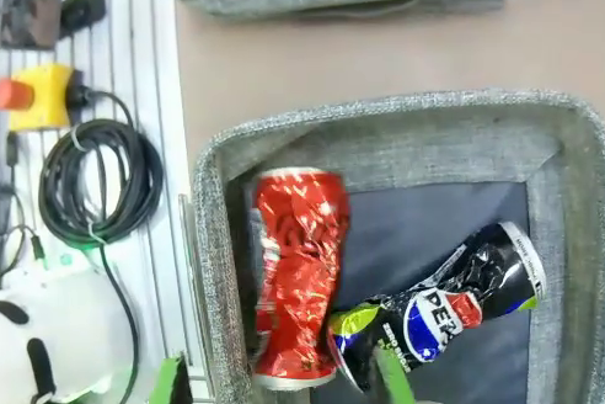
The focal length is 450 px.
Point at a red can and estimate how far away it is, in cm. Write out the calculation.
Location: (294, 277)
Edges: (301, 388), (303, 168)
Span in pixels = √((303 − 301)² + (388 − 168)²) = 220 px
True span ≈ 12.4 cm
Depth = focal length × true span ÷ span in pixels = 450 × 12.4 ÷ 220 = 25.4 cm
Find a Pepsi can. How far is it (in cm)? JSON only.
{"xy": [445, 309], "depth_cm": 23.8}
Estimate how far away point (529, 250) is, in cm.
22.0
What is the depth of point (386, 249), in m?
0.285
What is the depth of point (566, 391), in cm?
24.7
